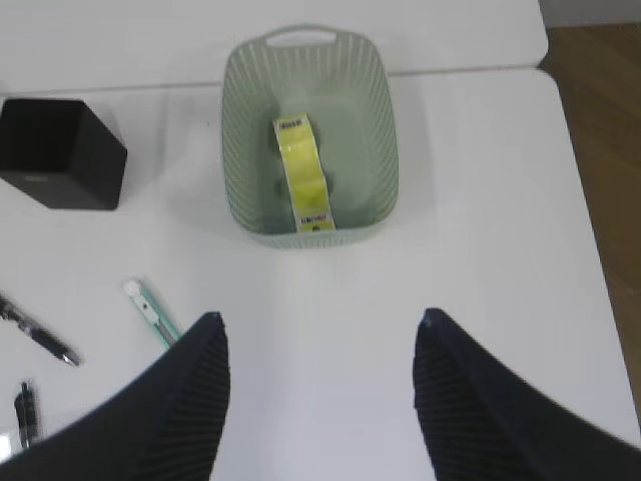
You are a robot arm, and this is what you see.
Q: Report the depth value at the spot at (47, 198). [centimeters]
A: Estimated at 48.1 cm.
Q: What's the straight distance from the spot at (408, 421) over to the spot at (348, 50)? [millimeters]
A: It's about 356 mm.
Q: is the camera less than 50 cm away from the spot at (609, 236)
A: no
